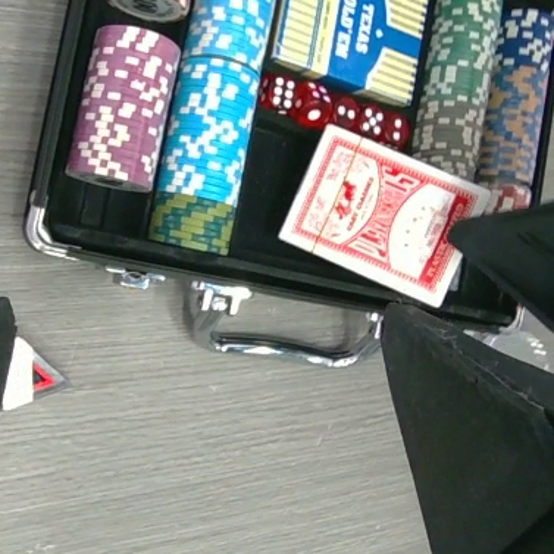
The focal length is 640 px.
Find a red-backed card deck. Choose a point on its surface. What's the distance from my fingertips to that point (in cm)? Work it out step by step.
Where the fingertips would meet: pixel (193, 312), depth ≈ 14.9 cm
Red-backed card deck: pixel (378, 209), depth ≈ 32.8 cm
Forward = object depth - fingertip depth = 32.8 - 14.9 = 17.9 cm
Right of the fingertips ≈ 9.2 cm
Down from the fingertips ≈ -3.1 cm
Distance = √(forward² + right² + down²) = √(17.9² + 9.2² + (-3.1)²) = 20.4 cm
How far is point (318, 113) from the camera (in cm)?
33.7
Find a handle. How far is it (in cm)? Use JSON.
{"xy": [213, 299], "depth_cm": 31.1}
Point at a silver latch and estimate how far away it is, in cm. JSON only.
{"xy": [131, 279], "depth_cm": 29.1}
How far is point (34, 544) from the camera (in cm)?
30.9
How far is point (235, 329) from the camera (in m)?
0.349
